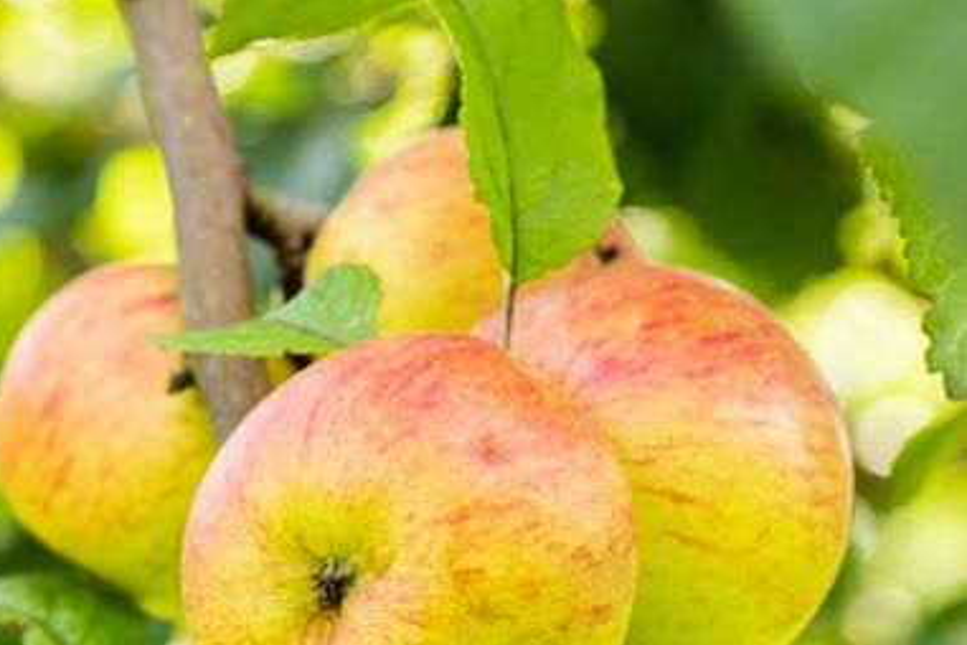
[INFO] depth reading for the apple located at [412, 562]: 44.7 cm.
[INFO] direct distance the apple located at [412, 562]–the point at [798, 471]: 9.6 cm.
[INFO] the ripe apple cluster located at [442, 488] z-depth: 44.8 cm.
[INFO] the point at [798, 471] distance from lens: 51.0 cm.
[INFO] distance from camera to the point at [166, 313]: 59.2 cm.
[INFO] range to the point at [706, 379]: 50.6 cm.
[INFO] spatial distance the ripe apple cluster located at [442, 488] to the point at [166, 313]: 15.7 cm.
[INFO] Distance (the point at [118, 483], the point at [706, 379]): 13.1 cm.
